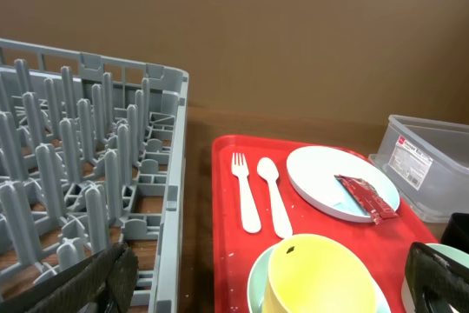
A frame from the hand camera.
TCP to the cup along tool axis: 8.3 centimeters
the cup lateral position vs fingertips: right: 4.1 centimeters
